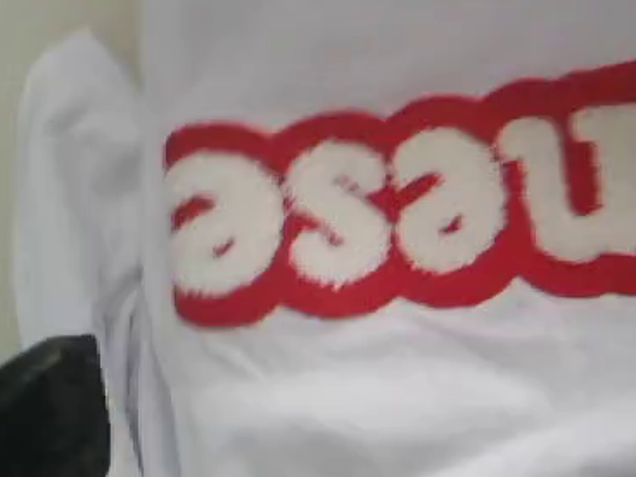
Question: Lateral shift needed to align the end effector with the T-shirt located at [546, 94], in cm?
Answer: right 3 cm

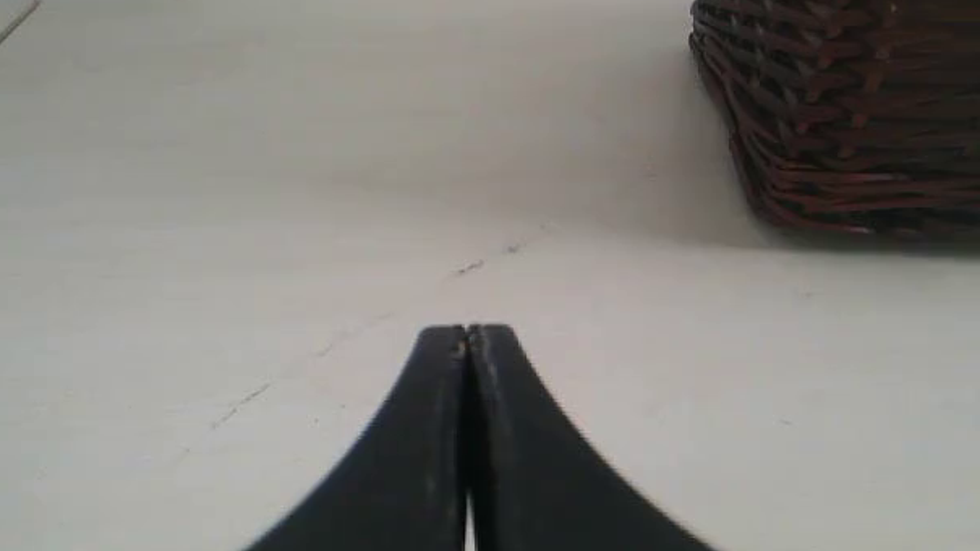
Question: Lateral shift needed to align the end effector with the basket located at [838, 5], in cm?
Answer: right 15 cm

